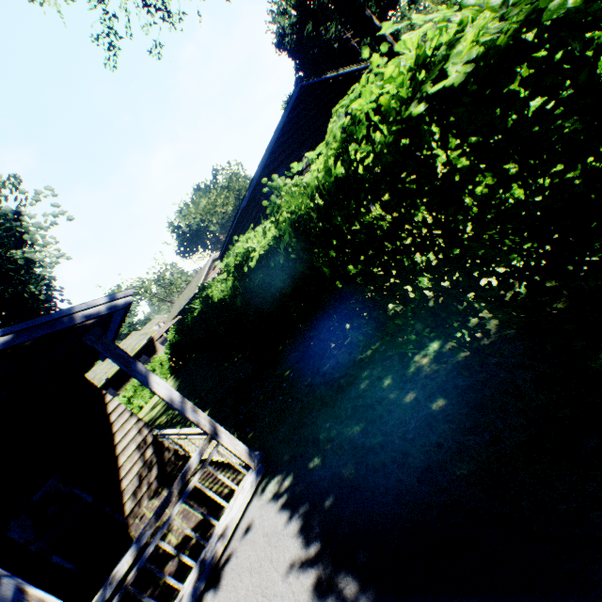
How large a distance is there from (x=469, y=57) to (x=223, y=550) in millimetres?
6083

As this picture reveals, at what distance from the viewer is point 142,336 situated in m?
38.9

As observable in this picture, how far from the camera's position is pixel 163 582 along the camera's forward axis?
15.8 ft

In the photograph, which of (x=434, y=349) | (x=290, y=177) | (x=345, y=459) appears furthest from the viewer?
(x=290, y=177)

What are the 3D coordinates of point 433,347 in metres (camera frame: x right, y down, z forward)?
(1.91, 0.67, 4.34)

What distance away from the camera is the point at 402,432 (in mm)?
3641

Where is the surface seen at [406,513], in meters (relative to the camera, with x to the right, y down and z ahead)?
(1.02, 2.04, 2.89)

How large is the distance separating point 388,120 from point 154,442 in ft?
31.7

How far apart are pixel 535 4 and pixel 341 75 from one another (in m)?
16.5

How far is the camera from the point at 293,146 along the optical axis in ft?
47.1

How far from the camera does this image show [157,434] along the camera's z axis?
8.28m

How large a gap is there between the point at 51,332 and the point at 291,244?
326 centimetres

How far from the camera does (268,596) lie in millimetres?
3338

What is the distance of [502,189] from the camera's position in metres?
1.97

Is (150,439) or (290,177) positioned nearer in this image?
(150,439)

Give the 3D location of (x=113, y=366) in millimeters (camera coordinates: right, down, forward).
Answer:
(-22015, 7669, 35312)

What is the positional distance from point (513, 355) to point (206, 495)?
19.3 ft

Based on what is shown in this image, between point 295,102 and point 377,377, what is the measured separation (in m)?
14.6

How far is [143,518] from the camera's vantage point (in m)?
7.43

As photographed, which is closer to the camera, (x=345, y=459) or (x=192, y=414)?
(x=345, y=459)

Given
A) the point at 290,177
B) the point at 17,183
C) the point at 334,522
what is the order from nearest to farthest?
the point at 334,522 → the point at 290,177 → the point at 17,183

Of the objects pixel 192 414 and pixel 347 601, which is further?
pixel 192 414

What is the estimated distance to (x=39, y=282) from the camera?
15.6 meters
